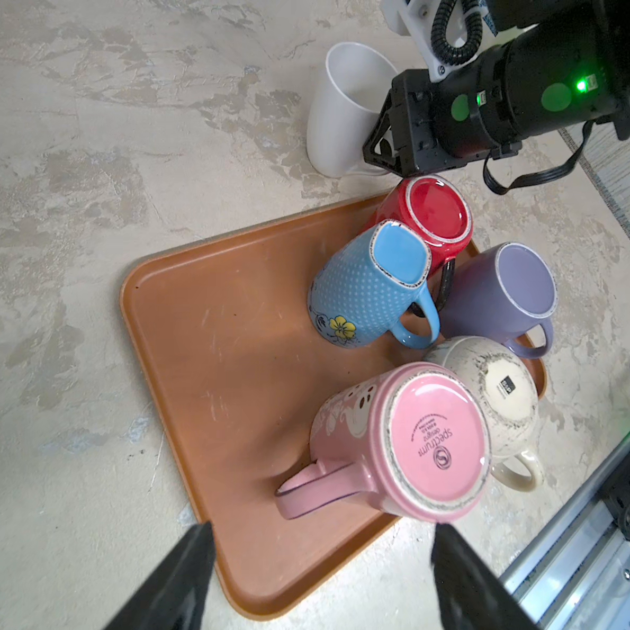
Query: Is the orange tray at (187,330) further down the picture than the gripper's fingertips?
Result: No.
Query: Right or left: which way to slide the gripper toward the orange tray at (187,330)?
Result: Left, no doubt.
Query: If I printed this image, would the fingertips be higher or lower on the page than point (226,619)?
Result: In the image, the fingertips appear higher than point (226,619).
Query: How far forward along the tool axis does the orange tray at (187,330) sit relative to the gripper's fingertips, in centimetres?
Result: Roughly 19.8 centimetres ahead of the tips.
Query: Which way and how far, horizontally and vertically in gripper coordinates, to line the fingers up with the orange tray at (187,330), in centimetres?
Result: You'd move 11.0 centimetres left and 6.2 centimetres down.
